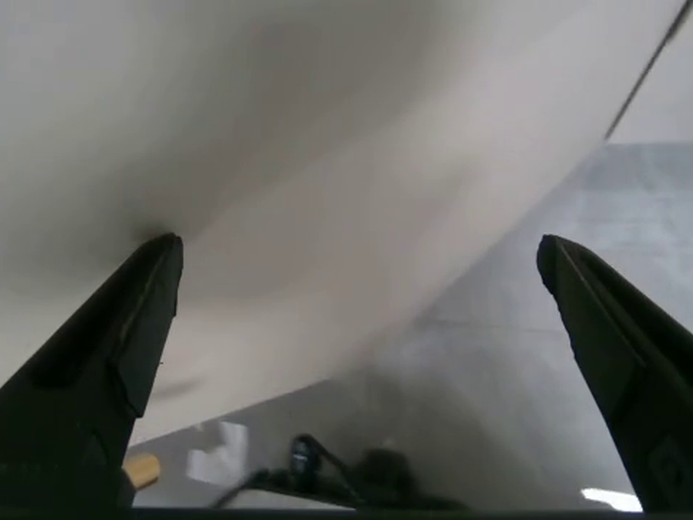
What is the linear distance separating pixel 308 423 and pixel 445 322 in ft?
0.91

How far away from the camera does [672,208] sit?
0.64m

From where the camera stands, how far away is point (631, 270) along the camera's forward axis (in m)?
0.65

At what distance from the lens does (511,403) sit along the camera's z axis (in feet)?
2.20

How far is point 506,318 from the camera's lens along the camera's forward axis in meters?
0.69

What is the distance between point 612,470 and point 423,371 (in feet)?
0.88

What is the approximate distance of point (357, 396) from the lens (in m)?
0.74

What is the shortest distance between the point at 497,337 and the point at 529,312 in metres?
0.06

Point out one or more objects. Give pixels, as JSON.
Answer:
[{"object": "pale door panel", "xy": [301, 159]}]

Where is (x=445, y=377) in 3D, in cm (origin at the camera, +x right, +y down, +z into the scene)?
(14.4, 17.4, 70.4)

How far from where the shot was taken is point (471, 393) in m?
0.69

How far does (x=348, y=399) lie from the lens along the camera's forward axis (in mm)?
749

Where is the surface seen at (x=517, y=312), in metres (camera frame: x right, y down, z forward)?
(0.242, 0.075, 0.683)

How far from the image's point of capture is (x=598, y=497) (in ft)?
2.06

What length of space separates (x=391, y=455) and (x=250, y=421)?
0.841ft
